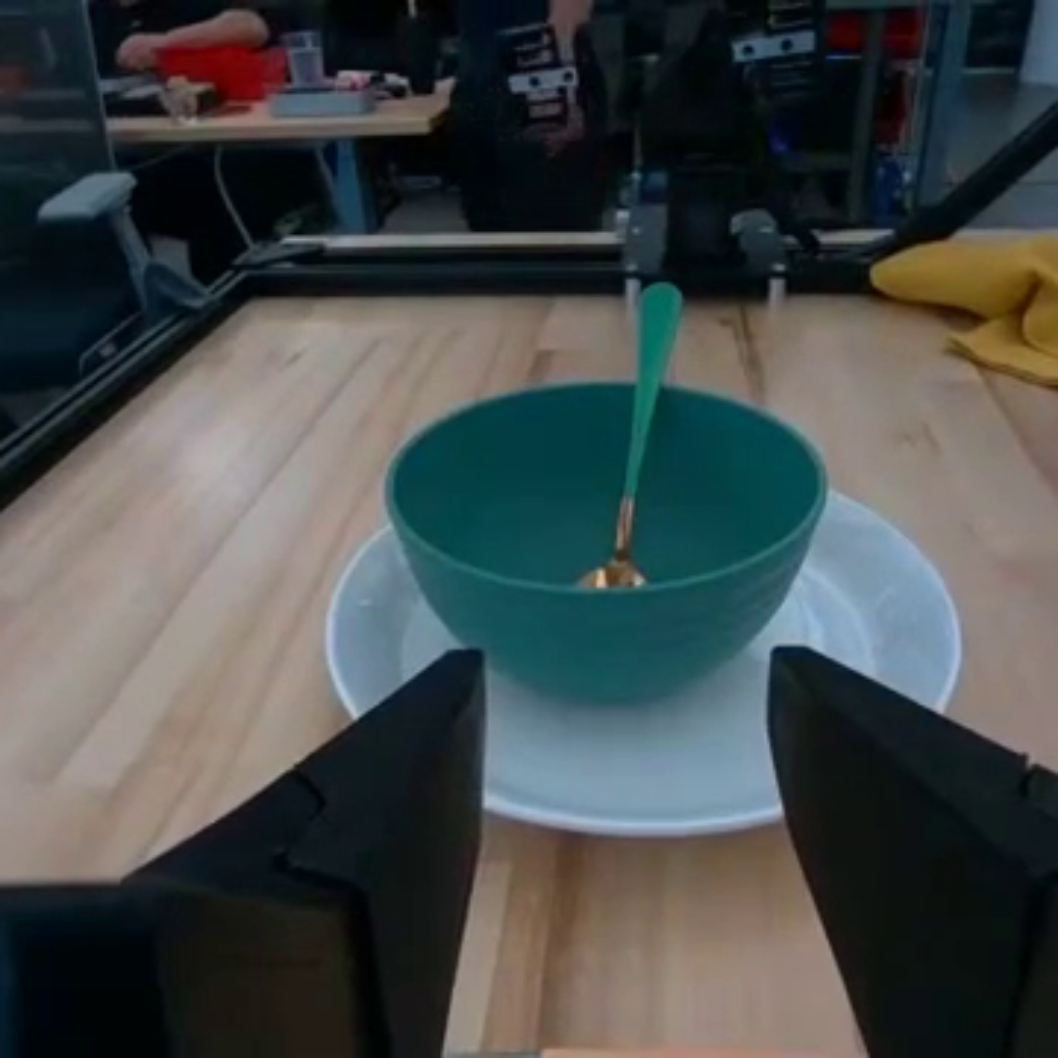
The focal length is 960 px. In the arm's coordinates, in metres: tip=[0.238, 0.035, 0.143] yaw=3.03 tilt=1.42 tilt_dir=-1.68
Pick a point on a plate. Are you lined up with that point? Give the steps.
Plate: at (645, 768)
Going straight down, the gripper lands: below the picture
Gap right in the picture: about 0.015 m
Gap up in the picture: about 0.148 m
Picture right, in the arm's axes = (cos(yaw), sin(yaw)) = (cos(3.03), sin(3.03)) = (-0.994, 0.111)
Picture up, in the arm's axes = (-sin(yaw), cos(yaw)) = (-0.111, -0.994)
Move = gap right * picture right + gap up * picture up = 0.015 * (-0.994, 0.111) + 0.148 * (-0.111, -0.994) = (-0.031, -0.145) m
Goal = tip + move = (0.238, 0.035) + (-0.031, -0.145) = (0.207, -0.110) m
Length of the move = sqrt((-0.031)^2 + (-0.145)^2) = 0.148 m
Lined up (within 0.02 m)? 0.148 >= 0.02, so no
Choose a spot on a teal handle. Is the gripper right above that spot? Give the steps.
Teal handle: at (656, 310)
Going straight down, the gripper lands: below the picture
Gap right in the picture: about 0.030 m
Gap up in the picture: about 0.293 m
Picture right, in the arm's axes = (cos(yaw), sin(yaw)) = (cos(3.03), sin(3.03)) = (-0.994, 0.111)
Picture up, in the arm's axes = (-sin(yaw), cos(yaw)) = (-0.111, -0.994)
Move = gap right * picture right + gap up * picture up = 0.030 * (-0.994, 0.111) + 0.293 * (-0.111, -0.994) = (-0.062, -0.288) m
Goal = tip + move = (0.238, 0.035) + (-0.062, -0.288) = (0.176, -0.253) m
Length of the move = sqrt((-0.062)^2 + (-0.288)^2) = 0.295 m
Lined up (within 0.02 m)? 0.295 >= 0.02, so no
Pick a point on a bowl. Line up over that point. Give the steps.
Bowl: at (506, 471)
Going straight down, the gripper lands: below the picture
Gap right in the picture: about -0.032 m
Gap up in the picture: about 0.258 m
Picture right, in the arm's axes = (cos(yaw), sin(yaw)) = (cos(3.03), sin(3.03)) = (-0.994, 0.111)
Picture up, in the arm's axes = (-sin(yaw), cos(yaw)) = (-0.111, -0.994)
Move = gap right * picture right + gap up * picture up = -0.032 * (-0.994, 0.111) + 0.258 * (-0.111, -0.994) = (0.003, -0.260) m
Goal = tip + move = (0.238, 0.035) + (0.003, -0.260) = (0.241, -0.225) m
Length of the move = sqrt(0.003^2 + (-0.260)^2) = 0.260 m
Lined up already (within 0.02 m)? 0.260 >= 0.02, so no
